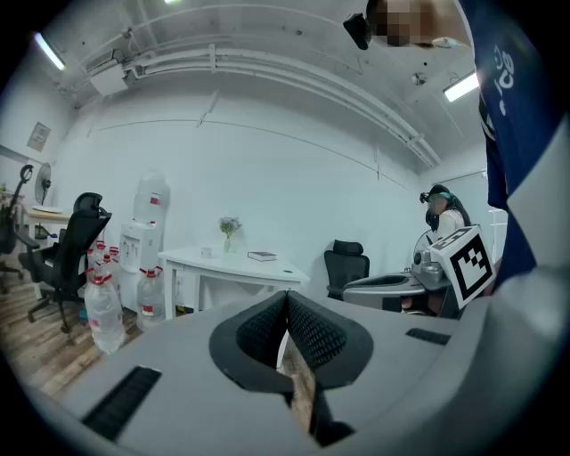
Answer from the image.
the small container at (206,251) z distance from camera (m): 0.8
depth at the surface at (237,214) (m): 1.3
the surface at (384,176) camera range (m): 1.8
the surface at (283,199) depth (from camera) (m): 1.5
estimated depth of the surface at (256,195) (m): 1.4
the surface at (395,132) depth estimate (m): 1.5
